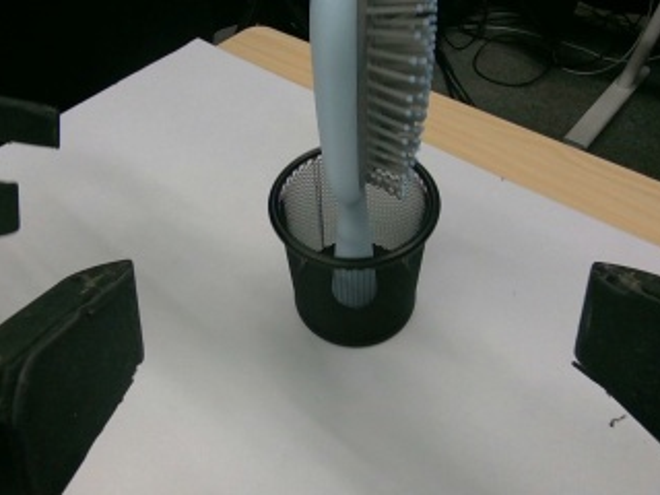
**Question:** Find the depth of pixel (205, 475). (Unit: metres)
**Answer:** 0.248 m

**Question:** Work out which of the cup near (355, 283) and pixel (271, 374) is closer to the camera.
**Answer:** the cup near (355, 283)

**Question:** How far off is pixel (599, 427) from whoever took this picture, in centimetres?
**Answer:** 25.5 cm

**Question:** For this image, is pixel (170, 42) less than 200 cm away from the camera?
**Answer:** yes

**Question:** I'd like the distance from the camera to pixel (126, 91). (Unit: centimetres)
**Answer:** 47.8 cm

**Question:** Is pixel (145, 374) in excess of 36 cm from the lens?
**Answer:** no

